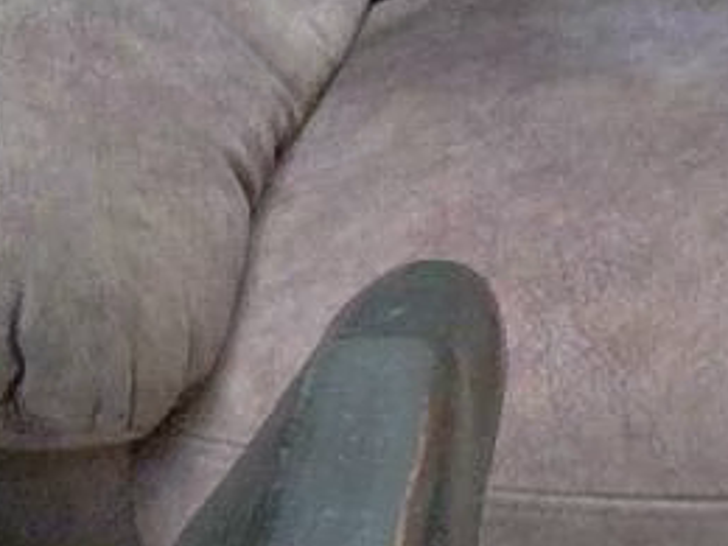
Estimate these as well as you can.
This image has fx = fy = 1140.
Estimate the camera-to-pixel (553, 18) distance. 0.592 m
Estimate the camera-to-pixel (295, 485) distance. 0.063 m
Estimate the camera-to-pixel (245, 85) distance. 0.492 m
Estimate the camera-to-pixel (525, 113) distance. 0.489 m
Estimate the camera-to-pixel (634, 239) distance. 0.408 m
